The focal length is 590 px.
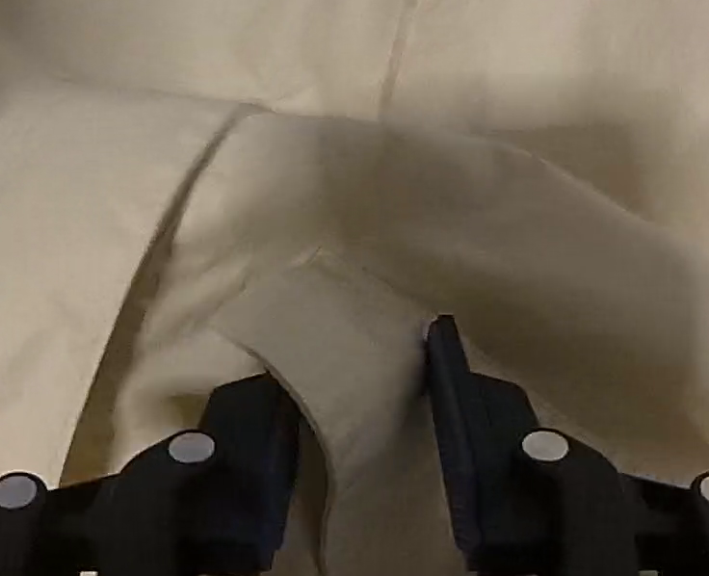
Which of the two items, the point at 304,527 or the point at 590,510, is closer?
the point at 590,510

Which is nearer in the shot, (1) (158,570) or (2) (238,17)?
(1) (158,570)

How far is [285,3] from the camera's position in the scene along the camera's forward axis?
0.682 ft

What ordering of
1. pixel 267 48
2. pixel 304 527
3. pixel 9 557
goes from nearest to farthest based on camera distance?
pixel 9 557 → pixel 304 527 → pixel 267 48

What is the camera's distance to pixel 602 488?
0.07m

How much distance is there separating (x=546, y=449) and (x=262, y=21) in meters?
0.19

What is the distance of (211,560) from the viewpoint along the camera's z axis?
0.07 metres

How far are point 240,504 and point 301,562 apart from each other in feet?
0.12

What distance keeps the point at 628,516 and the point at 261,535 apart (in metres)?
0.04

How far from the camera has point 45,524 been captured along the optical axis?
0.07m

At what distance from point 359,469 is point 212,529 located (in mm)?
36

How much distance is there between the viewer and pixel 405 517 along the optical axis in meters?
0.10

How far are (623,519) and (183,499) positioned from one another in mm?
53

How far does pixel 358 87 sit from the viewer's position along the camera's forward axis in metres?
0.18

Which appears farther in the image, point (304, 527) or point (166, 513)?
point (304, 527)

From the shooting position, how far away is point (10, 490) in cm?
6.8

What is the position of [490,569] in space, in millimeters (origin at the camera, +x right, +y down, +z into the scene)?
(17, 37, 70)

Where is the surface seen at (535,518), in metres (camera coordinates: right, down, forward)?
(0.022, 0.030, 0.070)

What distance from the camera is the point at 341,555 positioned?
101mm

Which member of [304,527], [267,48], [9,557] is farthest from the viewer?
[267,48]

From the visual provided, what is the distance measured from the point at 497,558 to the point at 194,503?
0.04m

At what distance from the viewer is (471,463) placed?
7.8 centimetres

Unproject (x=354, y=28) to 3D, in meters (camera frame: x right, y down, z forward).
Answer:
(0.000, -0.089, 0.191)
